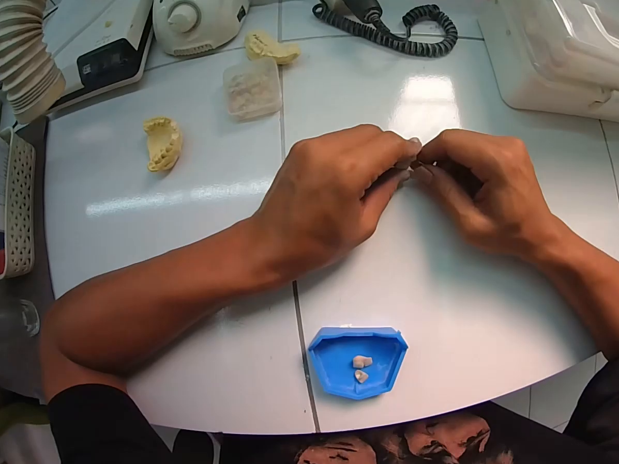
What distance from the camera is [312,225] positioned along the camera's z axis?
202 millimetres

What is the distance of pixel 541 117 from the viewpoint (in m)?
0.275

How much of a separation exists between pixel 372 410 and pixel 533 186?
24.6 centimetres

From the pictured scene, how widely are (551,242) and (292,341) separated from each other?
9.40 inches

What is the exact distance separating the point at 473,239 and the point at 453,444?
24.9 cm

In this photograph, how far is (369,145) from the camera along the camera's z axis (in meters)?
0.197

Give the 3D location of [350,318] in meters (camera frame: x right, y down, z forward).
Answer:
(0.034, 0.076, 0.271)

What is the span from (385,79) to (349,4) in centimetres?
8.9

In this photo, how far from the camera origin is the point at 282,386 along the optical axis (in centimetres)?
27.1

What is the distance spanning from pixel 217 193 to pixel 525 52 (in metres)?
0.318

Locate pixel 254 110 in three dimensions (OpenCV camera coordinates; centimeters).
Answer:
(-5.4, -11.2, 28.1)

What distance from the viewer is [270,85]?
0.940 ft

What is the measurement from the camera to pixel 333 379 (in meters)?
0.262

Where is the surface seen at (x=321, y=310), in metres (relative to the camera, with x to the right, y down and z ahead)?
(0.010, 0.069, 0.274)

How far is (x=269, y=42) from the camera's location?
0.287 m

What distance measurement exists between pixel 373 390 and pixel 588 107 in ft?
1.226

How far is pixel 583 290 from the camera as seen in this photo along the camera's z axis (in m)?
0.205

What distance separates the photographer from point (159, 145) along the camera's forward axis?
0.928 feet
